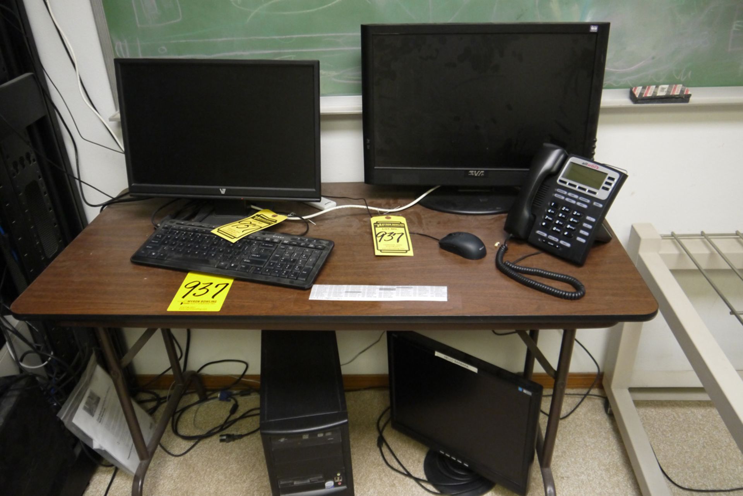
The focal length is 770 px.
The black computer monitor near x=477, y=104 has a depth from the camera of 1731 millimetres.
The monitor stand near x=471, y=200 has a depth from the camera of 1829 millimetres.
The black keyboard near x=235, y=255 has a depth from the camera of 1623 millimetres.
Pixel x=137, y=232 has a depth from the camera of 1761 millimetres.
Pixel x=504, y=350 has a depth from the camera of 2247 millimetres.
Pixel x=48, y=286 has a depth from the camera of 1579 millimetres.
